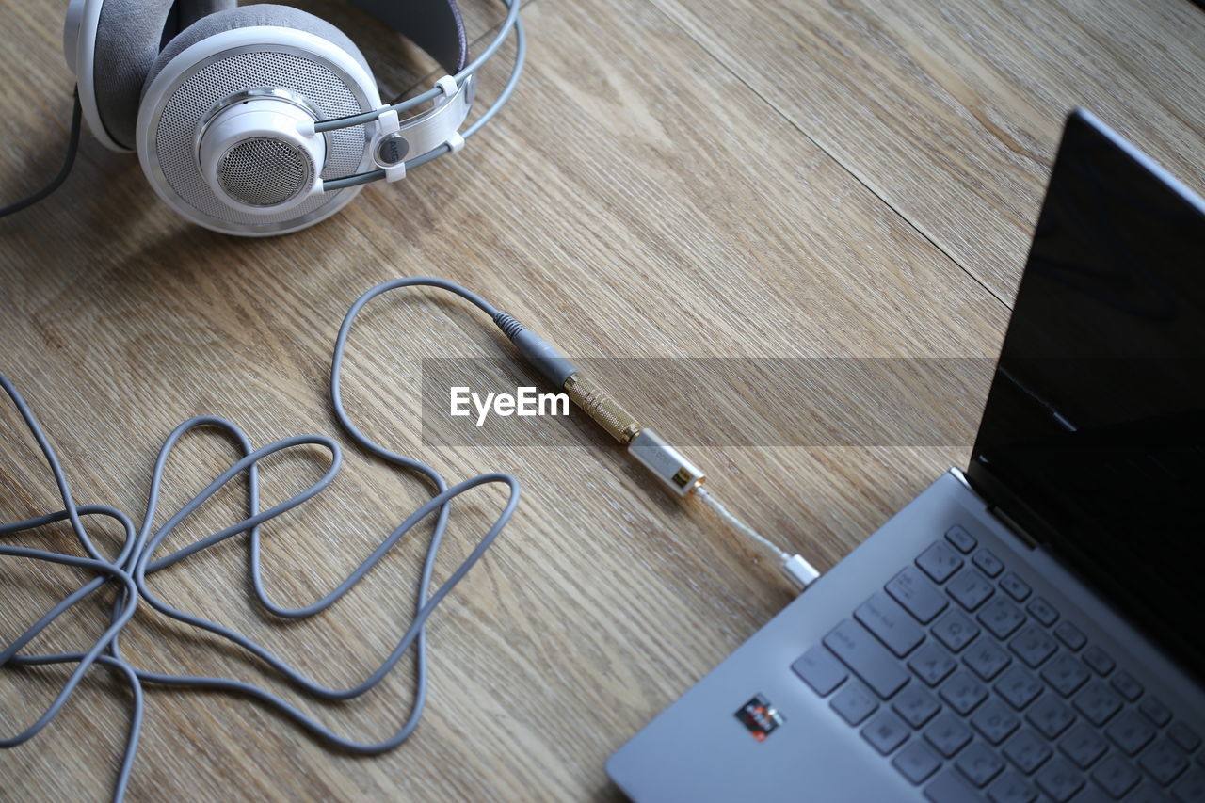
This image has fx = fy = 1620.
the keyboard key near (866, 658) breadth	1.3 inches.
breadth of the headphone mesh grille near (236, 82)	3.2 inches.
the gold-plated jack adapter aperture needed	0.4 inches.
